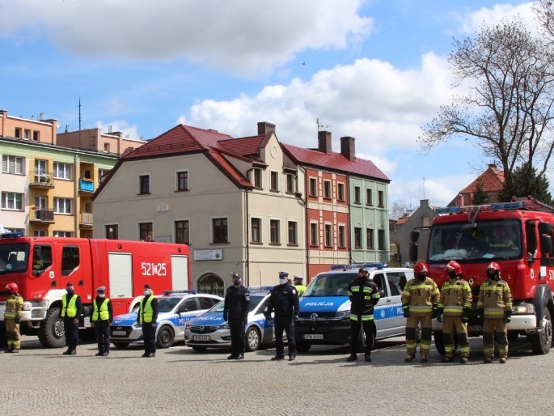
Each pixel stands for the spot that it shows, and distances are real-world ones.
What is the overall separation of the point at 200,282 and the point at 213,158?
769cm

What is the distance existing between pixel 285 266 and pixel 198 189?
774 cm

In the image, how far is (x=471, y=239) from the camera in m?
16.3

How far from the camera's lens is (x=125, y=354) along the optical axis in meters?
20.0

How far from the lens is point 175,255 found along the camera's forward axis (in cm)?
2823

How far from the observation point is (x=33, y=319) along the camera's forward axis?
71.3 feet

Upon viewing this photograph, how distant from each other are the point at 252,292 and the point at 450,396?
1087 centimetres

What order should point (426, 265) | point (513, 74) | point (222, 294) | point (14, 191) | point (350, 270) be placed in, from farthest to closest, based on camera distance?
point (14, 191) > point (222, 294) > point (513, 74) > point (350, 270) > point (426, 265)

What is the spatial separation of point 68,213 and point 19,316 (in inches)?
1864

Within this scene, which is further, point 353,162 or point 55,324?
point 353,162

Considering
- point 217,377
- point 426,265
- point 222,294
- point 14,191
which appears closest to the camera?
point 217,377

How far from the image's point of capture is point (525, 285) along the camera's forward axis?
50.5ft

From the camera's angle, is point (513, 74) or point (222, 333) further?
point (513, 74)

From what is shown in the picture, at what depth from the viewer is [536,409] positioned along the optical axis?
9694 millimetres

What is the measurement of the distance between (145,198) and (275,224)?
337 inches

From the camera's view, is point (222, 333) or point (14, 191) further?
point (14, 191)

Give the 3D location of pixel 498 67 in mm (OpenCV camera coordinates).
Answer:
(10719, -6788, 38467)

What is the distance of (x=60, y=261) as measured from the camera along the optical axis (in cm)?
2279

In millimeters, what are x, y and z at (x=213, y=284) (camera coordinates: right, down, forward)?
(-3877, 4697, 48395)

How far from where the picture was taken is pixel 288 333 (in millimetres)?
16768

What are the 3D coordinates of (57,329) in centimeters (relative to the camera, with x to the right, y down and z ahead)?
(-626, 346, 2230)

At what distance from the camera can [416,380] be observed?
1260cm

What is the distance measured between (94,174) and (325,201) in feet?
77.7
